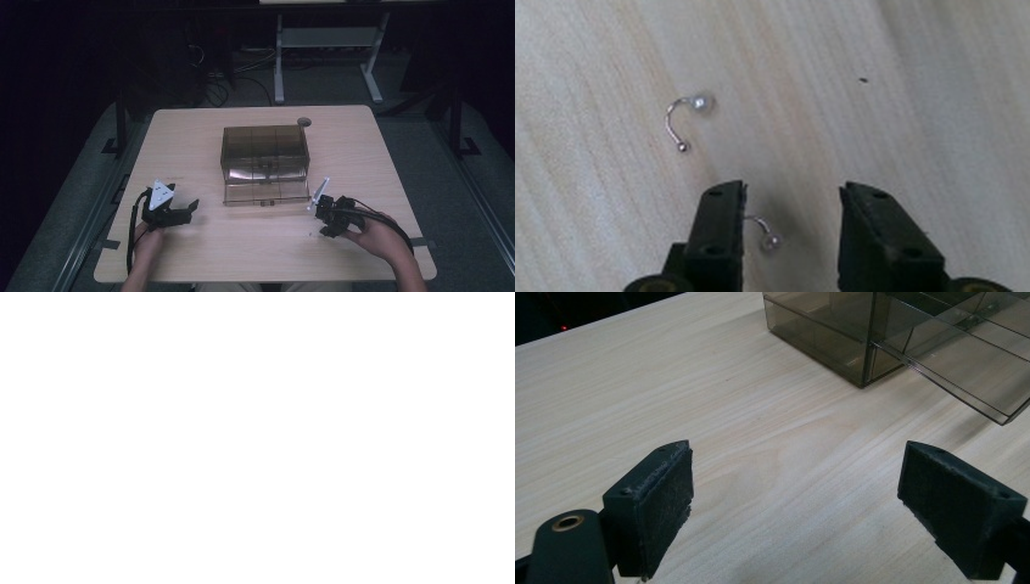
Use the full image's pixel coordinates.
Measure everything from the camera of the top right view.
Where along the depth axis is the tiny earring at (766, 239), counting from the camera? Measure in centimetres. about 11.9 centimetres
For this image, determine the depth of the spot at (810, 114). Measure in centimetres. about 11.9 centimetres
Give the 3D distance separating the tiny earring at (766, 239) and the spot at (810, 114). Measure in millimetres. about 35 millimetres
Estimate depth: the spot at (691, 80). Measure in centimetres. about 11.6 centimetres
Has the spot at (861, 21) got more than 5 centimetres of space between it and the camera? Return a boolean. true
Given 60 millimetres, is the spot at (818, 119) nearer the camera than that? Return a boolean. false
